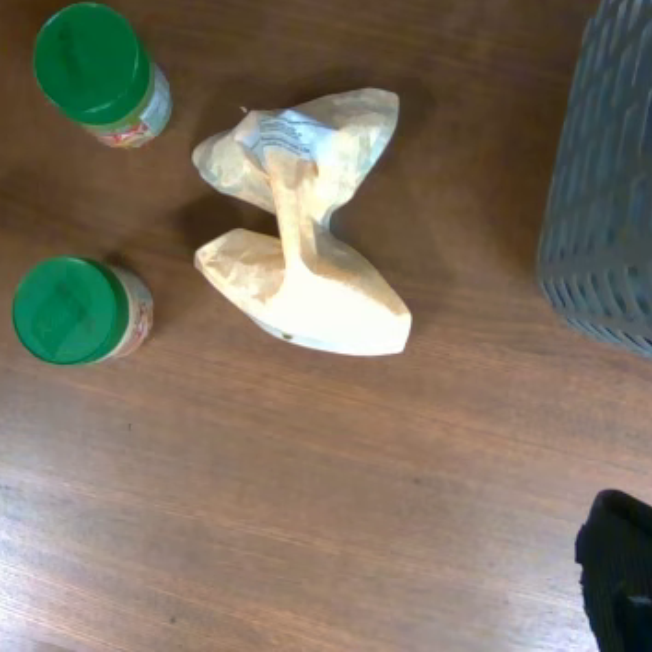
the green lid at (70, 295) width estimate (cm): 6.8
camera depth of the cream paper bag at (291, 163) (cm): 36.3
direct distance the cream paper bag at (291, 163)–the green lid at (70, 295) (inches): 6.1
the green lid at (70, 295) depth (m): 0.354
